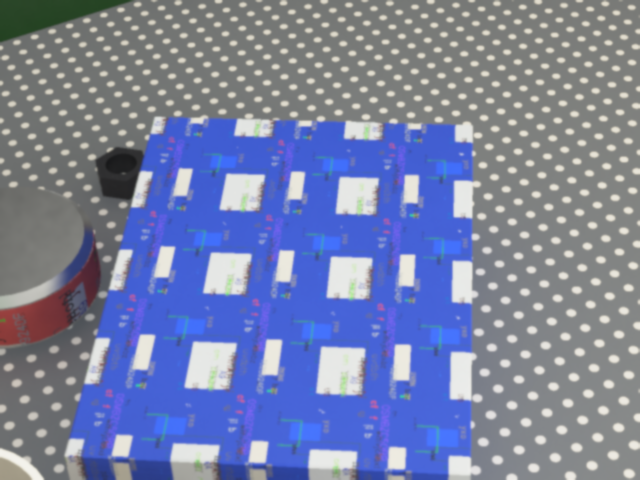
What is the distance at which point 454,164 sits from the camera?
2.181 ft

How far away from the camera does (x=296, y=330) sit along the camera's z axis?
0.591 meters

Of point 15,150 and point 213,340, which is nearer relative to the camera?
point 213,340

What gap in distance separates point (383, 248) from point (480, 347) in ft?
0.256

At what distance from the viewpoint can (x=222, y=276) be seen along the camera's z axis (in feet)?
2.019

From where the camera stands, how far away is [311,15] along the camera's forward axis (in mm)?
867

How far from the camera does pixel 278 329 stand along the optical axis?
592mm

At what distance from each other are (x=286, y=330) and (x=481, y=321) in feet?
0.412

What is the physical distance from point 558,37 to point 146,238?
32.6 cm

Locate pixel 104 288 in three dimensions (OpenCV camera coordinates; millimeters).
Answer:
(-107, 24, 702)

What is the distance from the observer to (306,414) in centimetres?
55.8

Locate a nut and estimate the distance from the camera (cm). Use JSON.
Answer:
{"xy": [114, 169], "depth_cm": 76.1}

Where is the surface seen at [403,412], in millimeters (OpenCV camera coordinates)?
(33, 68, 557)

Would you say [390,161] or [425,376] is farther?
[390,161]

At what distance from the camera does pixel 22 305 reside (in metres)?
0.652

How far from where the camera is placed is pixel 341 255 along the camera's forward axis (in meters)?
0.623

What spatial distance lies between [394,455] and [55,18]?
63.3 cm

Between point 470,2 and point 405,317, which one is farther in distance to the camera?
point 470,2
